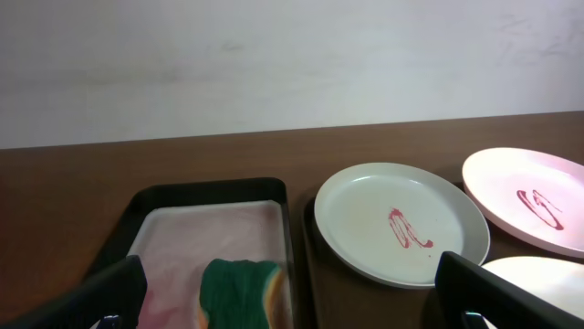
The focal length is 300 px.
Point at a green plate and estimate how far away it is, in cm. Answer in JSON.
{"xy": [401, 224], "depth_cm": 34.3}
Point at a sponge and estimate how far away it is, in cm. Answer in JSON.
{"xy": [239, 291], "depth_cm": 24.7}
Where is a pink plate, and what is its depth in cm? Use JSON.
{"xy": [535, 198], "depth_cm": 37.3}
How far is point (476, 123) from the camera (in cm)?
62.7
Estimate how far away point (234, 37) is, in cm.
53.1
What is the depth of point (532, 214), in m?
0.351
